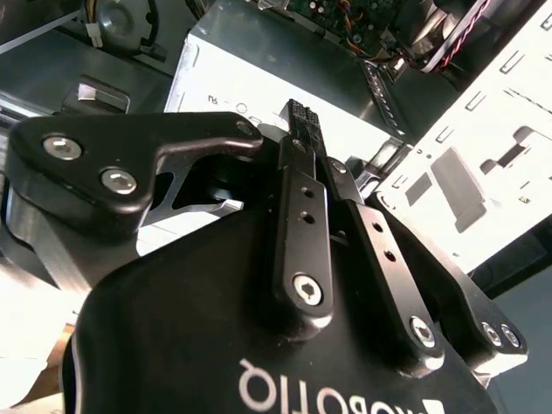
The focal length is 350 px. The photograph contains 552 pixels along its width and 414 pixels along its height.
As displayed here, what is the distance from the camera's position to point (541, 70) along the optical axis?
1.064ft

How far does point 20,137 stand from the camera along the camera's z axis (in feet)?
0.235

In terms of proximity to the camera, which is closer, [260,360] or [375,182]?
[260,360]

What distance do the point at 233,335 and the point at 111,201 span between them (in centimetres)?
3.7

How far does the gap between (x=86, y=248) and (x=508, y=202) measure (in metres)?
0.495

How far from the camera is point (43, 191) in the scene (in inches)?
2.77

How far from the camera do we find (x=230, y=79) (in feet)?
0.626

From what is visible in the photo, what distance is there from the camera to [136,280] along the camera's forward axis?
6.4cm

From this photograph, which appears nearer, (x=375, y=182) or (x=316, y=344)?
(x=316, y=344)

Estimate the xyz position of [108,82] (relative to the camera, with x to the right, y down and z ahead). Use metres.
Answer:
(-0.146, -0.109, 0.298)

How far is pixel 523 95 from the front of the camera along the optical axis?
1.115ft

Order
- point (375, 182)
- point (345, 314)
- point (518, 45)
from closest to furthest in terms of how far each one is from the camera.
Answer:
1. point (345, 314)
2. point (518, 45)
3. point (375, 182)

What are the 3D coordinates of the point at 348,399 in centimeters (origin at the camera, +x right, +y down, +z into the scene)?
(1.4, 3.6, 6.4)

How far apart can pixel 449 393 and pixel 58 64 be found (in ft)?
1.125

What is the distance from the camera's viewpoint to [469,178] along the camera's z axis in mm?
307

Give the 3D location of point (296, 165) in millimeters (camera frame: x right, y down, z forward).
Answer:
(7, -14, 120)

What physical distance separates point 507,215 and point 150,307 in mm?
515

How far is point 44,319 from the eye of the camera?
38.3 centimetres

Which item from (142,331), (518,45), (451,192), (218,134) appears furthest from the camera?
(451,192)

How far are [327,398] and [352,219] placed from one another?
53mm

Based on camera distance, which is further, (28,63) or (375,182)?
(28,63)

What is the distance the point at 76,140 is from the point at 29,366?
1.409ft

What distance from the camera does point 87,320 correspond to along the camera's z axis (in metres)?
0.058
